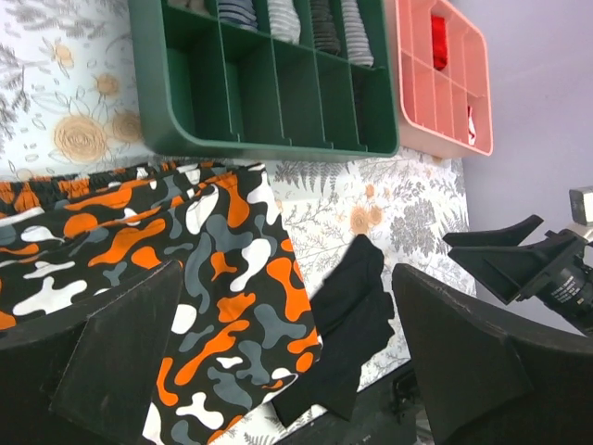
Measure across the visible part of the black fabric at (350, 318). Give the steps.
Actual span ≈ 23.3 cm
Endpoints: (304, 411), (382, 257)
Apparent span = sqrt((382 - 304)^2 + (411 - 257)^2) = 173 px
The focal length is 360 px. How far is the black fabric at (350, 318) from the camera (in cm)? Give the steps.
Depth = focal length * actual span / apparent span = 360 * 23.3 / 173 = 48.5 cm
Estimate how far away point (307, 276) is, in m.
0.456
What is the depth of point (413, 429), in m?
0.586
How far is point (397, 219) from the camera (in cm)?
59.8
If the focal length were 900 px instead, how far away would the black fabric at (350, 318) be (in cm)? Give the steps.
Depth = focal length * actual span / apparent span = 900 * 23.3 / 173 = 121.2 cm
